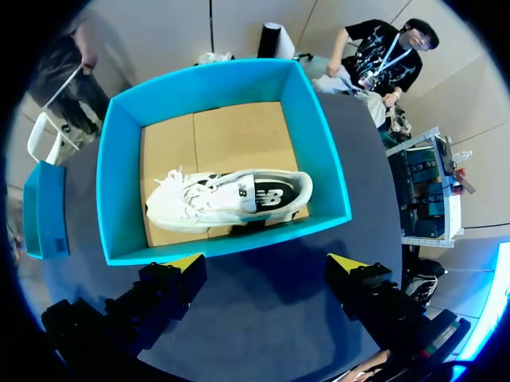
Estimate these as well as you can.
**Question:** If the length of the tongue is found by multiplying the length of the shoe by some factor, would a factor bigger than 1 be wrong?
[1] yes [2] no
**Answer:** [1] yes

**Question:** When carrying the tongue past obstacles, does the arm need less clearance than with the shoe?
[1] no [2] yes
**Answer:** [2] yes

